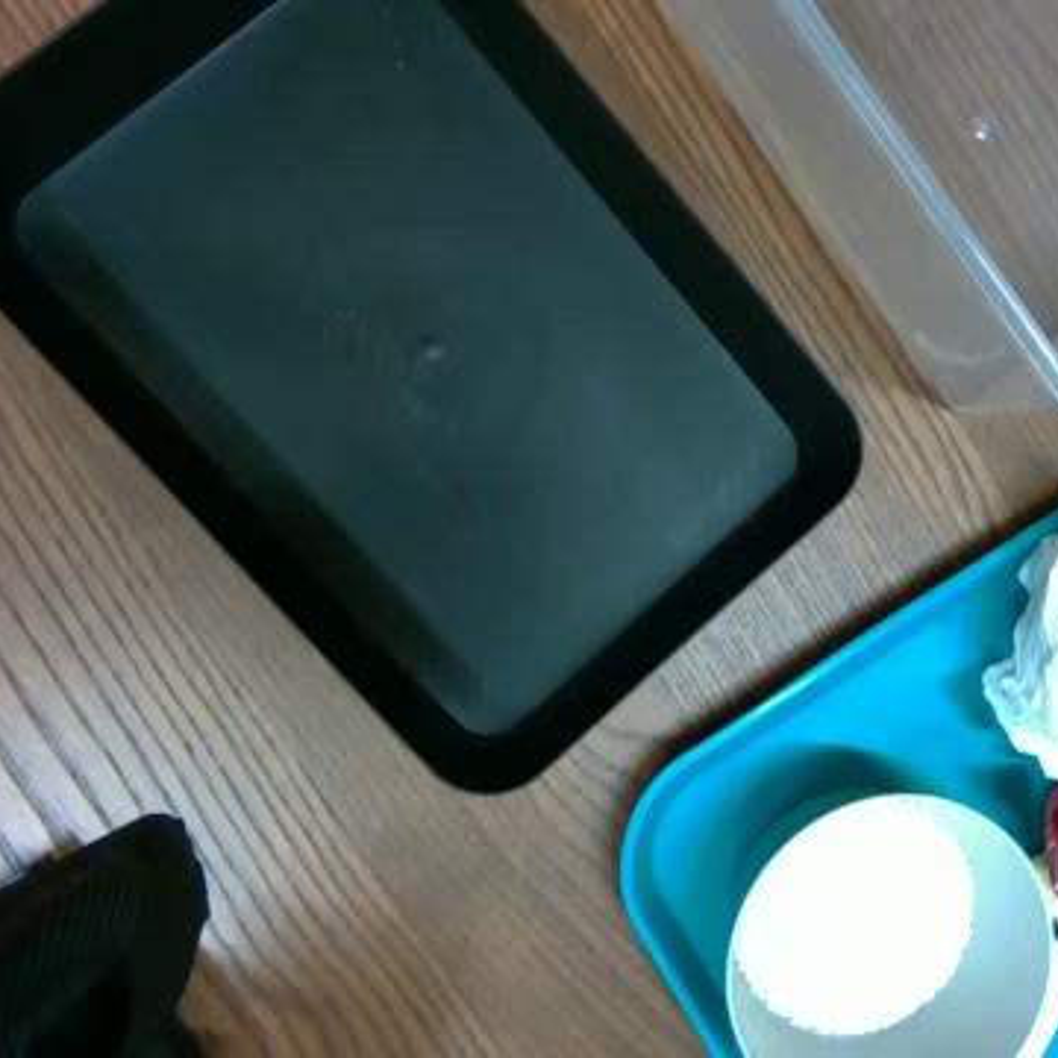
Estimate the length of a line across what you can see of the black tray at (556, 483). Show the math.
True span ≈ 20.5 cm
Opposite edges: (186, 502), (605, 111)
Span in pixels = √((605 − 186)² + (502 − 111)²) = 573 px
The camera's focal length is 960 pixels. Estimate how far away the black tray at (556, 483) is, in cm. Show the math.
Distance from the camera = focal length × true span ÷ span in pixels = 960 × 20.5 ÷ 573 = 34.3 cm
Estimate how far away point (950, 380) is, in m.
0.367
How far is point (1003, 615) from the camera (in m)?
0.382
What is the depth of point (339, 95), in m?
0.338
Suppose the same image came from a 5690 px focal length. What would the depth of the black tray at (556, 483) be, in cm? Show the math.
Distance from the camera = focal length × true span ÷ span in pixels = 5690 × 20.5 ÷ 573 = 203.6 cm
